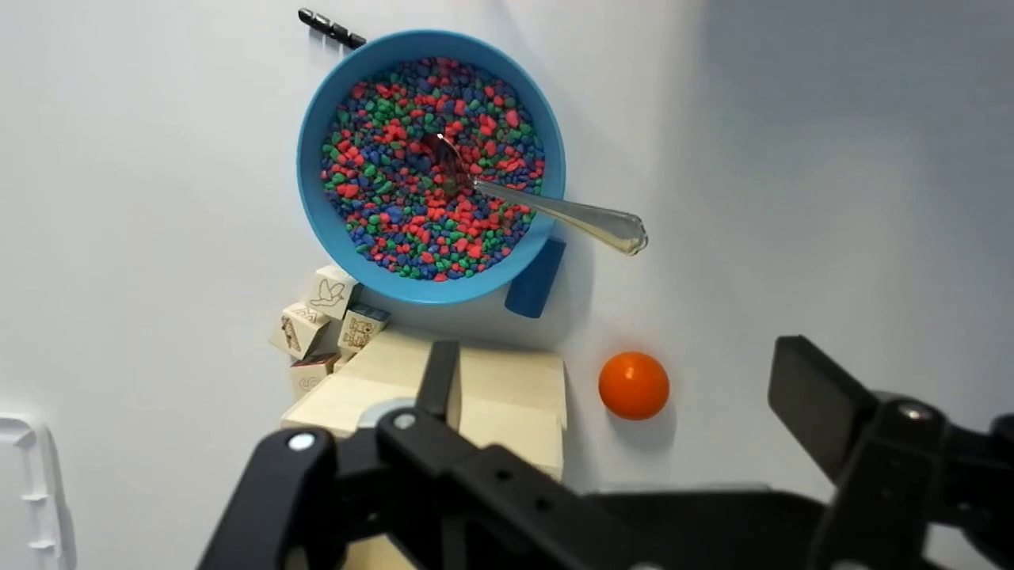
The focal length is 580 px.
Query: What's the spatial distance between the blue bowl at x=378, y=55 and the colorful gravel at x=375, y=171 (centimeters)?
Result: 8 centimetres
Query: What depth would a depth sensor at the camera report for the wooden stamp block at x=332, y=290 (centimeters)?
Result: 45 centimetres
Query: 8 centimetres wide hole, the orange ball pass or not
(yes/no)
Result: yes
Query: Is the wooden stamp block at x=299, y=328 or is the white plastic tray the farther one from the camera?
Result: the white plastic tray
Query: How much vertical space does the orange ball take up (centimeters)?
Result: 4 centimetres
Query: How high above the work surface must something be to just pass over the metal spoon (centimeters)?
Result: 12 centimetres
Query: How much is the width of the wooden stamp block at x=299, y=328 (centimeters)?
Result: 3 centimetres
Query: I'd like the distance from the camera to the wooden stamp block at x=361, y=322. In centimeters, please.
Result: 45 centimetres
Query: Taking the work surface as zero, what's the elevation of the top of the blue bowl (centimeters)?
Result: 6 centimetres
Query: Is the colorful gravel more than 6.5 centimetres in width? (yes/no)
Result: yes
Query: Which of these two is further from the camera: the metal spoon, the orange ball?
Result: the orange ball
